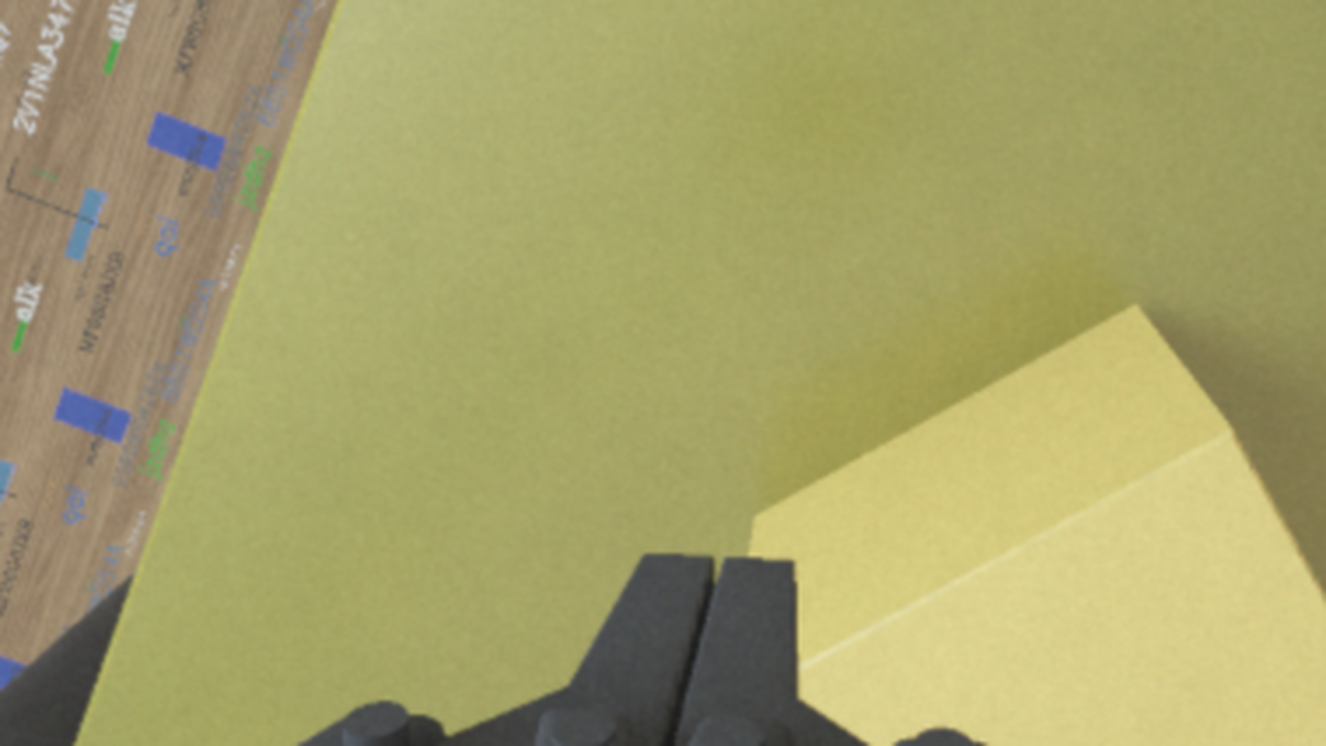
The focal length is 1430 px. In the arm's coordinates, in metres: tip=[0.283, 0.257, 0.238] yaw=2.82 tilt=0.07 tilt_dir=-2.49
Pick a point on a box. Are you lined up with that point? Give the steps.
Box: at (1096, 611)
Going straight down, the gripper lands at: (797, 239)
Gap right in the picture ≈ 0.058 m
Gap up in the picture ≈ -0.046 m
Picture right, in the arm's axes = (cos(yaw), sin(yaw)) = (cos(2.82), sin(2.82)) = (-0.949, 0.316)
Picture up, in the arm's axes = (-sin(yaw), cos(yaw)) = (-0.316, -0.949)
Move = gap right * picture right + gap up * picture up = 0.058 * (-0.949, 0.316) + (-0.046) * (-0.316, -0.949) = (-0.041, 0.062) m
New position = tip + move = (0.283, 0.257) + (-0.041, 0.062) = (0.242, 0.319) m
Distance to move = sqrt((-0.041)^2 + 0.062^2) = 0.074 m
Lined up (within 0.02 m)? 0.074 >= 0.02, so no
